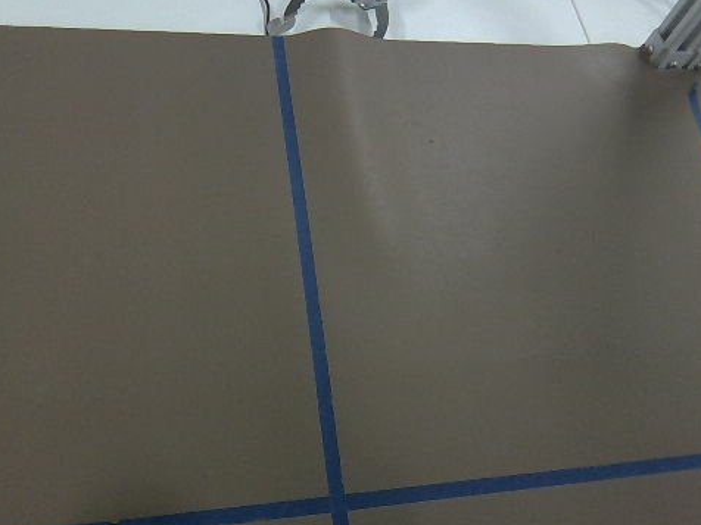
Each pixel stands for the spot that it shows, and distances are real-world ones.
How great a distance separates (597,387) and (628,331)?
0.058 m

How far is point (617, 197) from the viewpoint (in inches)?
23.32

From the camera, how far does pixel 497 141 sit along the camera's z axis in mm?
598

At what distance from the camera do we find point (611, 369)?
50.9cm

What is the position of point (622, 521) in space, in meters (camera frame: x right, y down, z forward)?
(0.181, 0.173, 0.454)

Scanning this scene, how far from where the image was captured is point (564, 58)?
0.666 meters

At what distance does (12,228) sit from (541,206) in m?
0.405

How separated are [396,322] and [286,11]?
1.396 feet

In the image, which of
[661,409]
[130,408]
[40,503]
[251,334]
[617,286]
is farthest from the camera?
[617,286]

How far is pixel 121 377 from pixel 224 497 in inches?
4.02

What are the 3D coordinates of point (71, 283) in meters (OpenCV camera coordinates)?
(-0.189, 0.014, 0.461)

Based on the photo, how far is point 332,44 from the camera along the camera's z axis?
61.2cm

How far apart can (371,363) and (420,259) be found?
96 millimetres

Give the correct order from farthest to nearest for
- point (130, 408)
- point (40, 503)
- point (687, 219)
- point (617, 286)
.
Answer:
point (687, 219) → point (617, 286) → point (130, 408) → point (40, 503)

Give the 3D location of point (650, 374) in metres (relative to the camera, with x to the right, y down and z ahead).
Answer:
(0.225, 0.084, 0.514)

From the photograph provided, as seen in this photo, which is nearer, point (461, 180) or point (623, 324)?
point (623, 324)

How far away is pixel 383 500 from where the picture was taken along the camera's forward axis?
0.431 meters

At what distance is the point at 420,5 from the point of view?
82.8 cm

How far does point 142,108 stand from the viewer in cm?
54.3

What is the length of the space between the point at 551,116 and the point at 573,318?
201mm

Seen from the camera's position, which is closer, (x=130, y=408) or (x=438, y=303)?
(x=130, y=408)

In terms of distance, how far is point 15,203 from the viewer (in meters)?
0.482

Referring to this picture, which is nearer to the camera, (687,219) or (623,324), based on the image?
(623,324)
